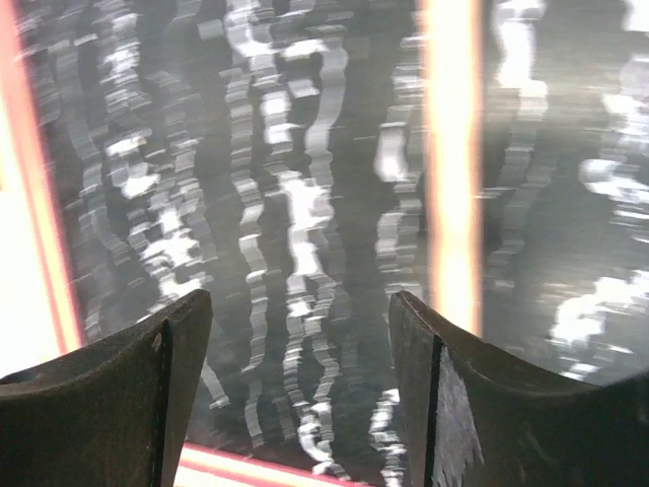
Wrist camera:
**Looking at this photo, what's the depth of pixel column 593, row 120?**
19.9 centimetres

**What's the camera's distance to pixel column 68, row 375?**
7.6 centimetres

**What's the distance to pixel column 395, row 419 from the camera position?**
27.0 centimetres

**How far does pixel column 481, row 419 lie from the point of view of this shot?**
6.8 centimetres

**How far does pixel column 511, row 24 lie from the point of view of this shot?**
20.2 centimetres

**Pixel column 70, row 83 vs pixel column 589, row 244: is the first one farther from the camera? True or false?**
True

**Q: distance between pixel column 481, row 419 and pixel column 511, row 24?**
19.5 centimetres

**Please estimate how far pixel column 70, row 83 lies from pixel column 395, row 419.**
31.7 centimetres

